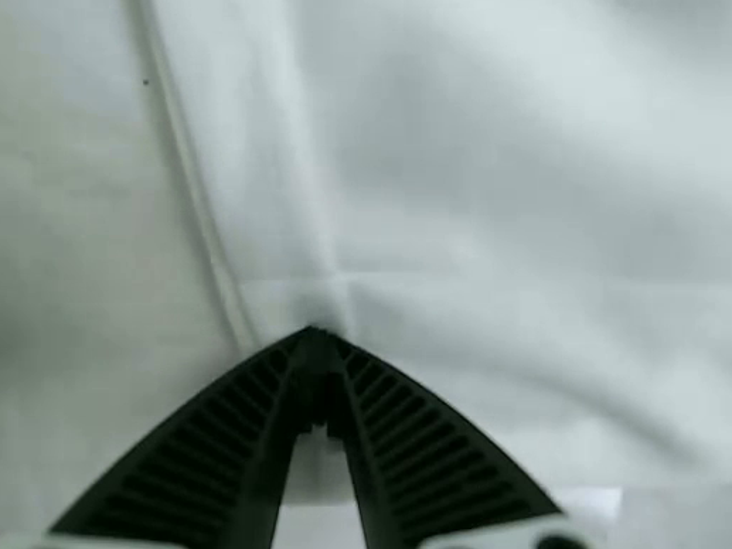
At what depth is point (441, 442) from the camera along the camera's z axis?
0.10m

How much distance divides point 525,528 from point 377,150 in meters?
0.07

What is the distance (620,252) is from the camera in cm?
13.2

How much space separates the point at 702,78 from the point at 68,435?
5.55 inches

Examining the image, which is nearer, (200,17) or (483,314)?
(200,17)

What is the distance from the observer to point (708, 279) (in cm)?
13.4

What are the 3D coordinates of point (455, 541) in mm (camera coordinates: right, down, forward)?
(11, 32, 78)

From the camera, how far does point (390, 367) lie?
118mm

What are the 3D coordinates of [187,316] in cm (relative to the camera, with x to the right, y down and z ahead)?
(-3.4, 0.8, 12.3)

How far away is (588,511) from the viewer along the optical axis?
150mm

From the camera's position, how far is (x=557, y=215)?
0.422 ft

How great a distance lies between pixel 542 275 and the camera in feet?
0.44

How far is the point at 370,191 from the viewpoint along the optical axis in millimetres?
124

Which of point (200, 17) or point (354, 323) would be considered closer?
point (200, 17)

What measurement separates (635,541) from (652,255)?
6.9 centimetres

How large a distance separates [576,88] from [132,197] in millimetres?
84

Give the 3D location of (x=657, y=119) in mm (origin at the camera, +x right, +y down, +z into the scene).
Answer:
(55, -29, 122)

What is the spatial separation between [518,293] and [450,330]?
0.02 m

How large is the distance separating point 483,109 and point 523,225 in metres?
0.03

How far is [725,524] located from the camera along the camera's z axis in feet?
0.49
